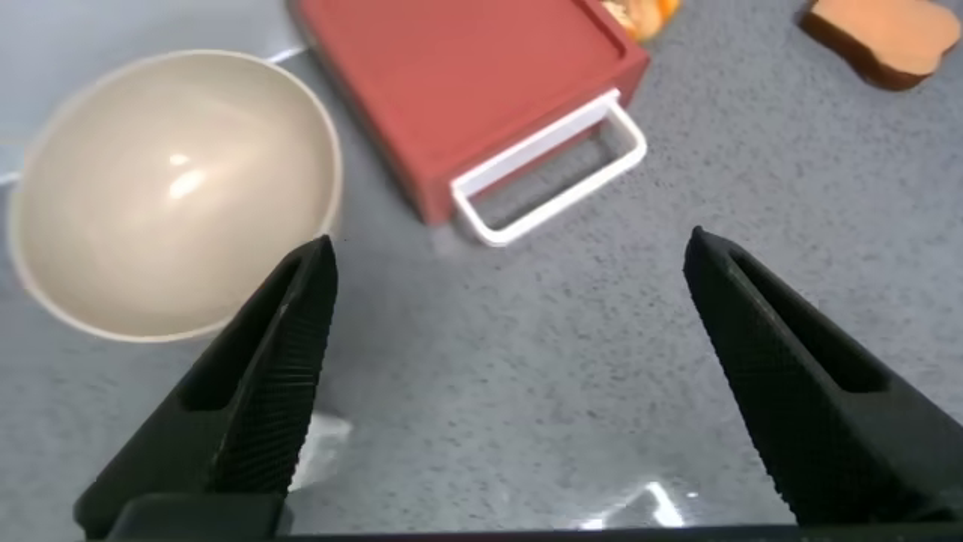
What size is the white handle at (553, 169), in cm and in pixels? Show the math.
Actual size ≈ 15.0 cm
Opposite edges: (466, 220), (633, 124)
Size in the image = √((633 - 466)² + (220 - 124)²) = 193 px
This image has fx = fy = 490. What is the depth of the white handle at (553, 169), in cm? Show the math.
Distance = focal length · actual size / size in the image = 490 · 15.0 / 193 = 38.1 cm
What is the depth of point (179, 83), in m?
0.338
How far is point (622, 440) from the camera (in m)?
0.344
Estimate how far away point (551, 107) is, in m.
0.332
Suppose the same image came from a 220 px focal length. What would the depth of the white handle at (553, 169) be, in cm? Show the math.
Distance = focal length · actual size / size in the image = 220 · 15.0 / 193 = 17.1 cm
